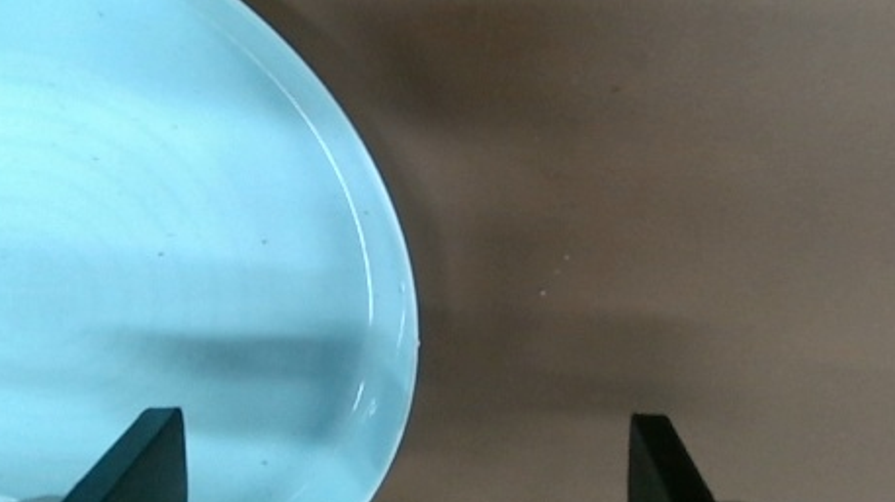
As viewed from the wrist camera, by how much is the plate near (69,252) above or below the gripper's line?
Up by 1.4 inches.
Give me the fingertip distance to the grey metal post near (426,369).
No grey metal post visible.
